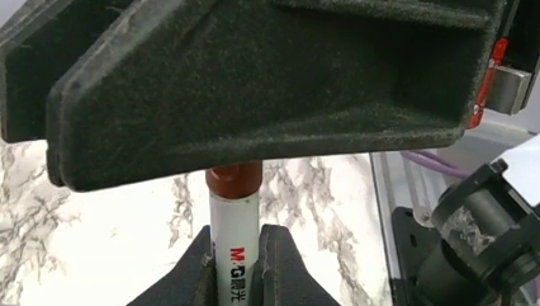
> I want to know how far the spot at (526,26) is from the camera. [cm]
Approximately 11.9 cm.
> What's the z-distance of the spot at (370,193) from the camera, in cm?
Approximately 59.8 cm.
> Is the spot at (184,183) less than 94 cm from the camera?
Yes.
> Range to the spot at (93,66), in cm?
Approximately 6.5 cm.
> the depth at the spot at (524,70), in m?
Approximately 0.118 m.
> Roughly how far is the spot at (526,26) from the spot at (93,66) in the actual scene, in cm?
Approximately 9.5 cm.
